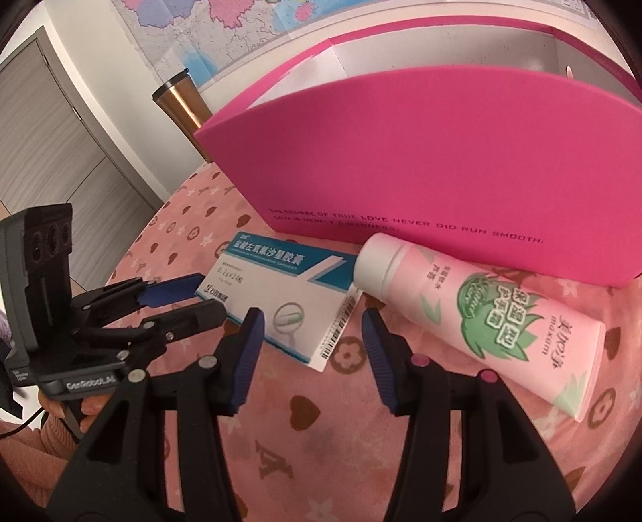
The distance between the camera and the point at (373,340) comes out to 3.7 inches.
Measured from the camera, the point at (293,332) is 4.8 inches away.
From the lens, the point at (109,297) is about 5.5 inches away.
